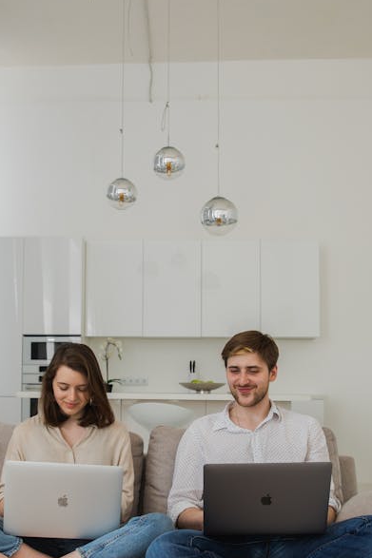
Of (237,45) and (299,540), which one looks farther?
(237,45)

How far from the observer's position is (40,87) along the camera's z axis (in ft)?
23.0

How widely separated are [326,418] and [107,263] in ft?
7.92

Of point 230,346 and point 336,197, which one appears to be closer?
point 230,346

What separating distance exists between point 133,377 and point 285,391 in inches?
54.3

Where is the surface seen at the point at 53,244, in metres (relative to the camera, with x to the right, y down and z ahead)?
(-1.15, -0.29, 6.27)

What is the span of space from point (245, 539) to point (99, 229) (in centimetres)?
490

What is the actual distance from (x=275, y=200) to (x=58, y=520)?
16.7ft

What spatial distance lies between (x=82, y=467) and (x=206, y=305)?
14.3 feet

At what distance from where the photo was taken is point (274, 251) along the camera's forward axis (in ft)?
21.0

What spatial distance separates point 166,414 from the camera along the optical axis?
481 centimetres

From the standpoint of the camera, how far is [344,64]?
6.97 meters

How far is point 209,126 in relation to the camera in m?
6.93

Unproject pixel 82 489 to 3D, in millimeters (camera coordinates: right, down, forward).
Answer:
(-306, 620, 2059)

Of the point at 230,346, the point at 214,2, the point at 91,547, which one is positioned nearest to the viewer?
the point at 91,547

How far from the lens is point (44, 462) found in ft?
6.85

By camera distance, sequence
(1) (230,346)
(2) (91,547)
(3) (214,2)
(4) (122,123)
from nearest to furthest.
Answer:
(2) (91,547), (1) (230,346), (3) (214,2), (4) (122,123)

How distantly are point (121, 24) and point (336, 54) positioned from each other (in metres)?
1.99

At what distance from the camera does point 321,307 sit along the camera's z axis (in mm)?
6619

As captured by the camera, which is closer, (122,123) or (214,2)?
(214,2)

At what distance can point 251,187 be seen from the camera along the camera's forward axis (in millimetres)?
6833

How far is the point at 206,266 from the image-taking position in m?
6.41

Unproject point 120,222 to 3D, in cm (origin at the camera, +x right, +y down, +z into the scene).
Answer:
(-61, -51, 675)
